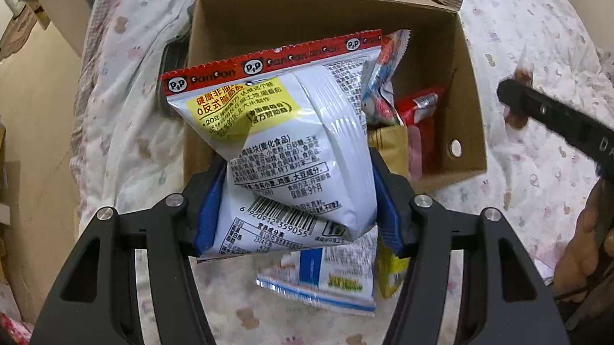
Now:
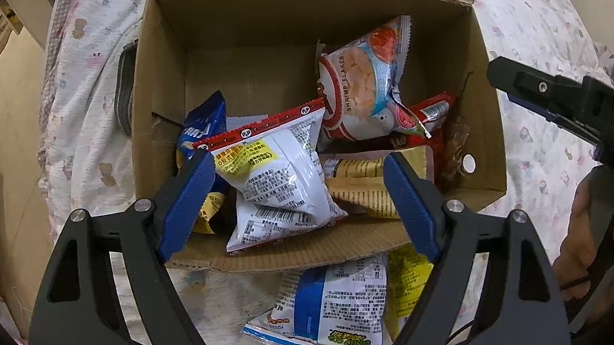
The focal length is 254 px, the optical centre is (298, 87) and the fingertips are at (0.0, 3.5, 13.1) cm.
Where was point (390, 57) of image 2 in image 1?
[385, 60]
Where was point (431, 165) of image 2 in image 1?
[419, 150]
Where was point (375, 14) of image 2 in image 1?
[375, 20]
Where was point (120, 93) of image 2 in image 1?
[161, 80]
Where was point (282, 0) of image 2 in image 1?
[300, 8]
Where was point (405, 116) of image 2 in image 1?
[385, 109]
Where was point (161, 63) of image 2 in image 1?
[206, 57]
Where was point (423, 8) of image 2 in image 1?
[416, 15]
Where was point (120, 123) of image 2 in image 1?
[160, 106]
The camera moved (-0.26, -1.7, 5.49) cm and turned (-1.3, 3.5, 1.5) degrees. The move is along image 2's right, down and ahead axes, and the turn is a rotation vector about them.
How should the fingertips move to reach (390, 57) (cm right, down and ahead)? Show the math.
Same point in image 1: (385, 60)
Lens distortion: small
Without the rotation = (385, 60) rotated by (1.3, -3.5, -1.5) degrees = (367, 53)
Disparity in x = 367 - 390 = -23 px
Pixels from centre = 367 - 298 = 69 px
Depth = (focal length * move right - pixels from centre * move ahead) / disparity = (254 * (-0.26) - 69 * 5.49) / (-23) = (-66.04 - 378.81) / (-23) = -444.85 / (-23) = 19.3 cm
Right of the camera: about 7.5 cm
Down from the camera: about -2.4 cm
From the fingertips = (right, down, depth) - fingertips = (7.5, -2.4, 19.3) - (0.0, 3.5, 13.1) = (7.5, -5.9, 6.2) cm
Is that point where the fingertips would close? no
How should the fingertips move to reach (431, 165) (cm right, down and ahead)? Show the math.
Same point in image 1: (419, 150)
Lens distortion: too large to triangulate
Depth: about 18.4 cm
Right of the camera: about 11.2 cm
Down from the camera: about 6.6 cm
From the fingertips = (right, down, depth) - fingertips = (11.2, 6.6, 18.4) - (0.0, 3.5, 13.1) = (11.2, 3.1, 5.3) cm
Is that point where the fingertips would close? no
